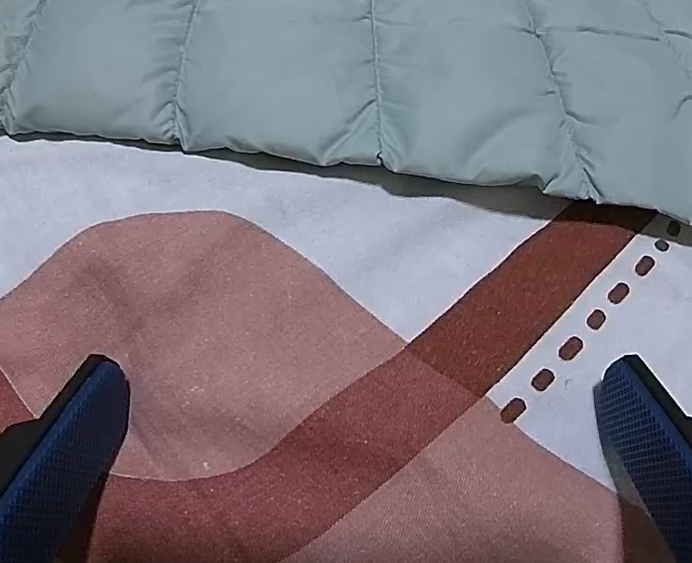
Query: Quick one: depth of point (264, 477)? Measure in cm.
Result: 9.9 centimeters
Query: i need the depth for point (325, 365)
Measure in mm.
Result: 112 millimeters
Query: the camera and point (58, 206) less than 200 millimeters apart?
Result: yes
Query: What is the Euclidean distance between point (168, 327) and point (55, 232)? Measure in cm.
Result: 3.8 centimeters
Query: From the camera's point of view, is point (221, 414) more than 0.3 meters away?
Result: no
